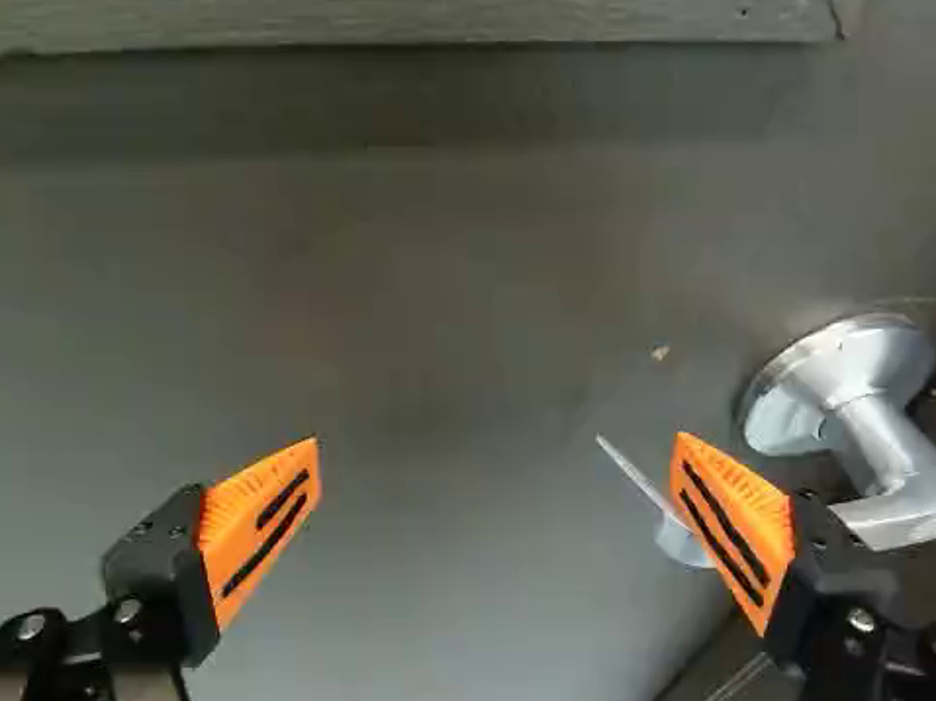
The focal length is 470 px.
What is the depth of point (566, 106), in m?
0.129
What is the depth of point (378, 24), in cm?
10.4
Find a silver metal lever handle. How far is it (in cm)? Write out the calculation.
Location: (913, 502)
Edges: (816, 329), (890, 548)
Span in pixels = √((890 − 816)² + (548 − 329)²) = 231 px
True span ≈ 8.6 cm
Distance from the camera = focal length × true span / span in pixels = 470 × 8.6 / 231 = 17.5 cm
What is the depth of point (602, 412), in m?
0.214
